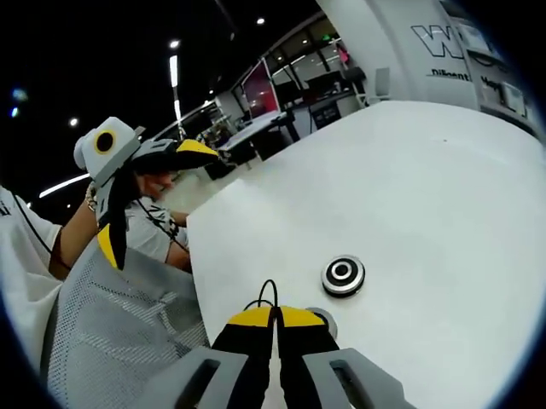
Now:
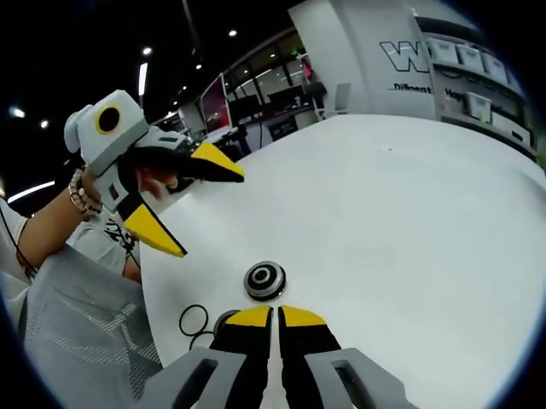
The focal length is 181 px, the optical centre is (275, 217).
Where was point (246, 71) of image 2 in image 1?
[280, 57]
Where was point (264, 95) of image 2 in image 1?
[301, 81]
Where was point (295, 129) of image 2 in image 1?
[338, 117]
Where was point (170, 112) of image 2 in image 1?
[206, 101]
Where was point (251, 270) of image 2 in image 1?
[329, 264]
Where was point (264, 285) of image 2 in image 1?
[344, 282]
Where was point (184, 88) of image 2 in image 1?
[219, 77]
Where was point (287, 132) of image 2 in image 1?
[330, 119]
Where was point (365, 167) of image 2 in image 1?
[424, 157]
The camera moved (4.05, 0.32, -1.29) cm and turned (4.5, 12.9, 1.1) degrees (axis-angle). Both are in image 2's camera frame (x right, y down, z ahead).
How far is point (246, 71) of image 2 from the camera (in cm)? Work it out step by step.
In image 1: (280, 57)
Lens distortion: too large to triangulate
Depth by eye ≈ 306.1 cm
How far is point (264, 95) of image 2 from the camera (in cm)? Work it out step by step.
In image 1: (301, 81)
Lens distortion: too large to triangulate
Depth by eye ≈ 327.5 cm
